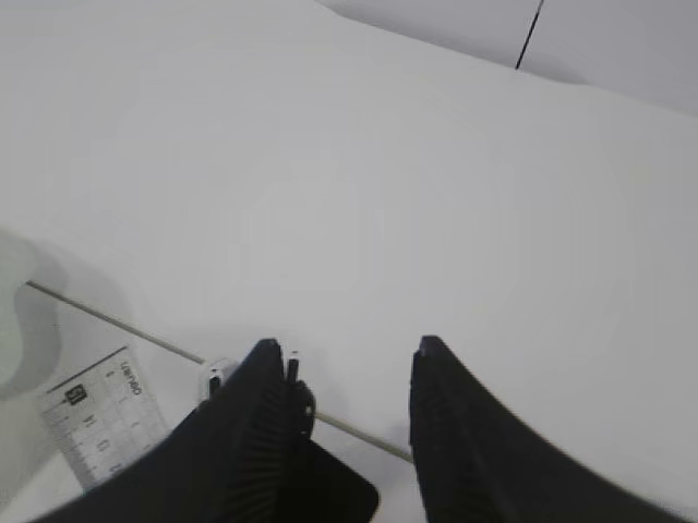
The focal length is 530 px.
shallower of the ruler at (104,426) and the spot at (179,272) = ruler at (104,426)
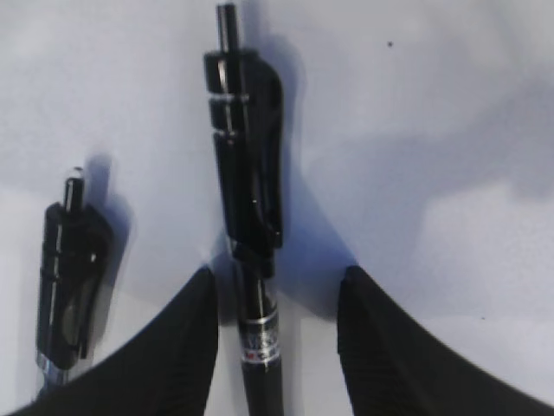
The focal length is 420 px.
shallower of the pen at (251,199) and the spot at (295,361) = pen at (251,199)
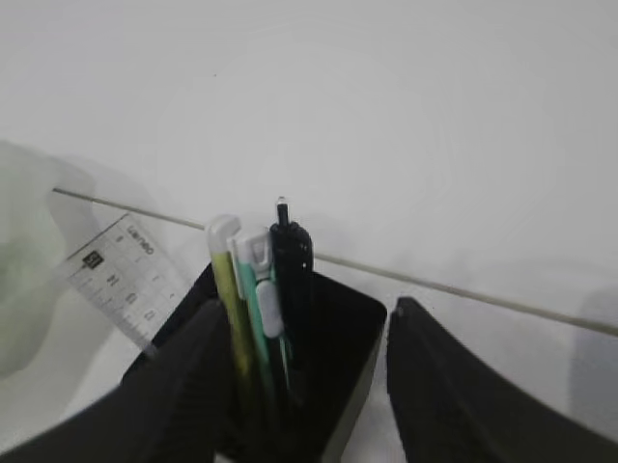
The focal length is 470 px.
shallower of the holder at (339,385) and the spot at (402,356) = spot at (402,356)
